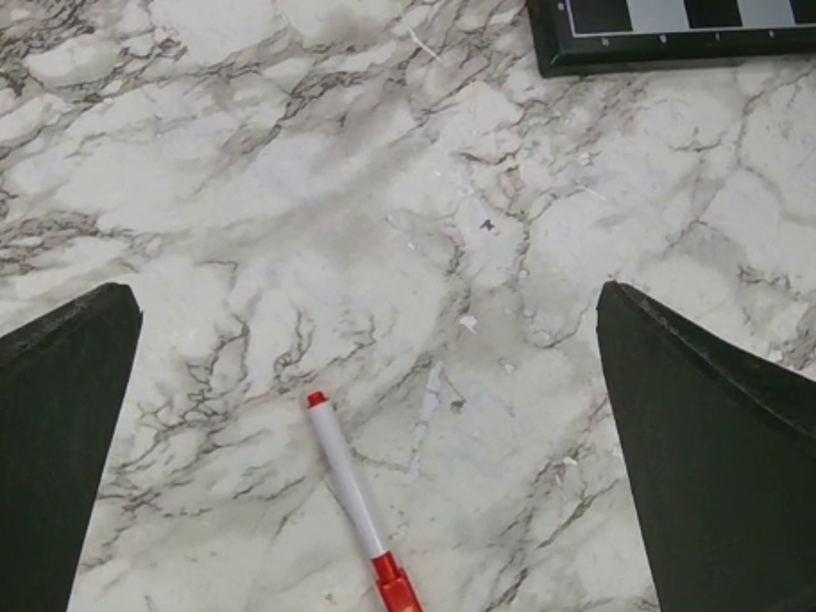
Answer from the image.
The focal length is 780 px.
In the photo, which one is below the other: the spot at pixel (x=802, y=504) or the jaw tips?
the spot at pixel (x=802, y=504)
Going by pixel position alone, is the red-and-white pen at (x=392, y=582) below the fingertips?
yes
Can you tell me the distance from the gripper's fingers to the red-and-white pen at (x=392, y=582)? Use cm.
21.4 cm
